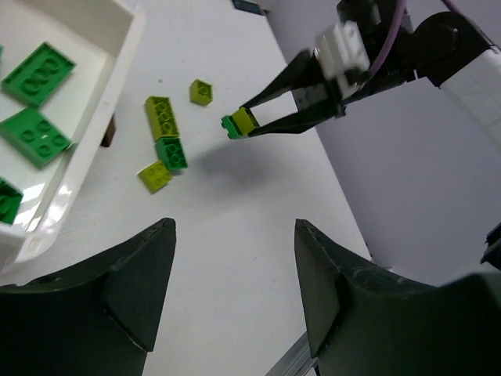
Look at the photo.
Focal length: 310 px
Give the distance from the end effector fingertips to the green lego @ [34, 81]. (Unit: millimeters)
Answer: Distance is 251 millimeters.
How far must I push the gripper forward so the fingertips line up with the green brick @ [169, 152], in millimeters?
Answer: 239 millimeters in the pointing direction.
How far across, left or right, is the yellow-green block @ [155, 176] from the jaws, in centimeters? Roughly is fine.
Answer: It comes to 12 centimeters to the left.
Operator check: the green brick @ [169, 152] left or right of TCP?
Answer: I'm going with left.
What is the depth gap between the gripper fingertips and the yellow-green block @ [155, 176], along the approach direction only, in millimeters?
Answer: Approx. 194 millimeters.
